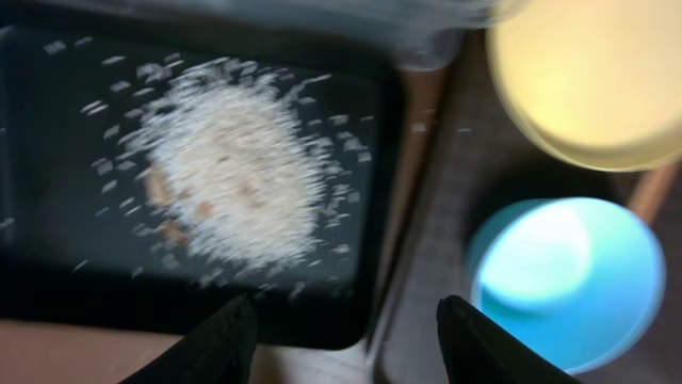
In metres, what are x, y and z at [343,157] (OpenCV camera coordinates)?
(0.000, -0.024, 0.240)

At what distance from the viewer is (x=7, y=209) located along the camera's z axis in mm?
236

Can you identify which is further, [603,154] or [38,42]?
[603,154]

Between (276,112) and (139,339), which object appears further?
(139,339)

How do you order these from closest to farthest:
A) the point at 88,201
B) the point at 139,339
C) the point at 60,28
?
the point at 60,28 → the point at 88,201 → the point at 139,339

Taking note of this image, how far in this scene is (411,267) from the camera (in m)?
0.26

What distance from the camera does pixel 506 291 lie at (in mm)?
268

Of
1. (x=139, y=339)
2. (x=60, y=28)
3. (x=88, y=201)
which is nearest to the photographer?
(x=60, y=28)

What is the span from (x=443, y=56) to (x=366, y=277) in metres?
0.16

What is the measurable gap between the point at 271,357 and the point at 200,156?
0.544 ft

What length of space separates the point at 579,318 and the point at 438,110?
0.624 ft

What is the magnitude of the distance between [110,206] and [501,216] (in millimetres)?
275

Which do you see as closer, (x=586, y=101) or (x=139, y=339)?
(x=586, y=101)

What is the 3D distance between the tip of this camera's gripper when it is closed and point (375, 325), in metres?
0.19

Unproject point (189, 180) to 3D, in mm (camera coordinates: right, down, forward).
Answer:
(-106, -8, 236)

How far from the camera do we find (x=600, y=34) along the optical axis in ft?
0.76

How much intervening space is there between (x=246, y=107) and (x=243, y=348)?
173 mm

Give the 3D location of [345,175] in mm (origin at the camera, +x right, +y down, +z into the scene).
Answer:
(1, -12, 243)

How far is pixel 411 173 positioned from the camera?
0.808 feet

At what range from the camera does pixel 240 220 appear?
0.24 meters

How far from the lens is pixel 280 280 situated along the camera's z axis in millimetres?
257

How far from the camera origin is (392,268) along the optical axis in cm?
25.9

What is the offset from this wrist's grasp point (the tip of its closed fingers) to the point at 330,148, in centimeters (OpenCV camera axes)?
(-0.8, -6.4, 14.3)

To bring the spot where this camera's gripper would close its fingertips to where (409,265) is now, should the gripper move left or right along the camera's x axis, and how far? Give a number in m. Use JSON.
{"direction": "right", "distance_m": 0.050}

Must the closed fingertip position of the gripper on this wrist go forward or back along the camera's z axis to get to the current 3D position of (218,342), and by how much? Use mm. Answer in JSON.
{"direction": "back", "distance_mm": 21}

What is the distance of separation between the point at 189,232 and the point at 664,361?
1.302 feet

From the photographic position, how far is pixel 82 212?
0.784ft
